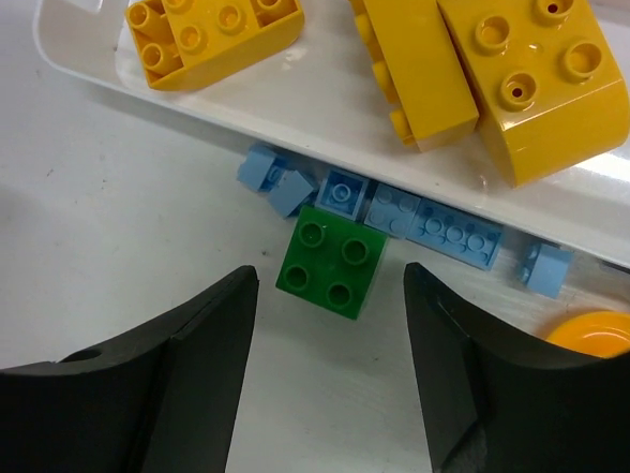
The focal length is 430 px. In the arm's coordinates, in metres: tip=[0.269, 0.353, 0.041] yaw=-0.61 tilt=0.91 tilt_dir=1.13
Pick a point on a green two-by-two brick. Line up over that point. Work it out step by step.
Green two-by-two brick: pixel (333, 264)
Going straight down, the gripper lands at: (330, 273)
Offset right in the picture ≈ 0.002 m
Offset up in the picture ≈ 0.004 m
Picture right, in the arm's axes = (cos(yaw), sin(yaw)) = (cos(-0.61), sin(-0.61)) = (0.820, -0.573)
Picture up, in the arm's axes = (-sin(yaw), cos(yaw)) = (0.573, 0.820)
Move = offset right × picture right + offset up × picture up = 0.002 × (0.820, -0.573) + 0.004 × (0.573, 0.820) = (0.004, 0.002) m
Goal = tip + move = (0.269, 0.353) + (0.004, 0.002) = (0.273, 0.355) m
Distance to move = √(0.004² + 0.002²) = 0.004 m
Already lined up (within 0.02 m)? 0.004 < 0.02, so yes
